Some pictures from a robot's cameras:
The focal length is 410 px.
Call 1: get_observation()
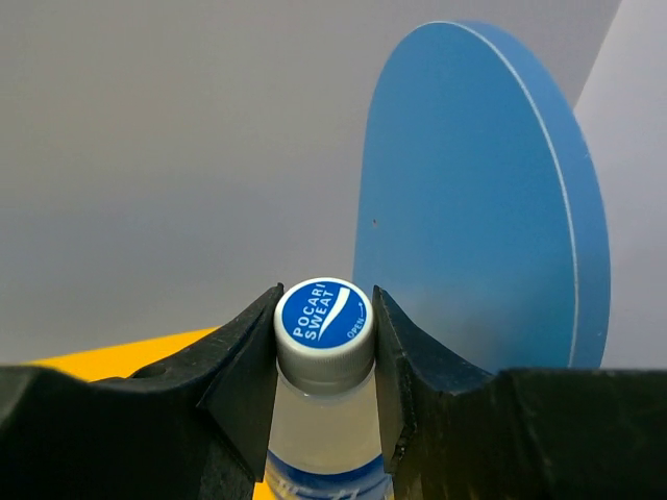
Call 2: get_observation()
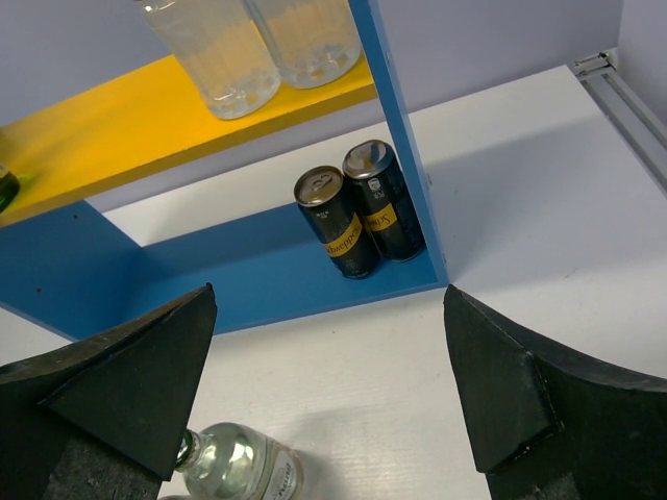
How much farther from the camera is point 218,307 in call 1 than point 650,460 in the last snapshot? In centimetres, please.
51.4 cm.
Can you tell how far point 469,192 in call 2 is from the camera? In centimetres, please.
54.6 cm.
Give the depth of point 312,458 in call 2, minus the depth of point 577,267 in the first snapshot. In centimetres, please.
30.5 cm.
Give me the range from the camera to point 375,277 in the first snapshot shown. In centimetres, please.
28.8 cm.
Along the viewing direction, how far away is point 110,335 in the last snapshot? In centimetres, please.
9.8 cm.
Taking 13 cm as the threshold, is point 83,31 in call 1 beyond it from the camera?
Yep.
